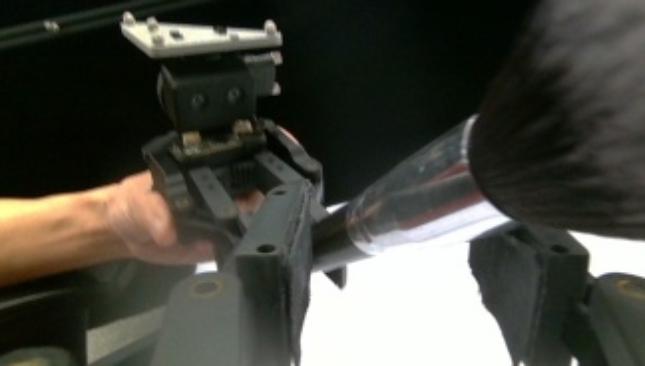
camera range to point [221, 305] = 3 inches
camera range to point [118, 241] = 13 inches
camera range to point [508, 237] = 3 inches
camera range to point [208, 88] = 9 inches
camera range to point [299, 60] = 44 inches
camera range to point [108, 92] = 42 inches
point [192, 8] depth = 42 inches
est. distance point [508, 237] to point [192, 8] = 44 inches
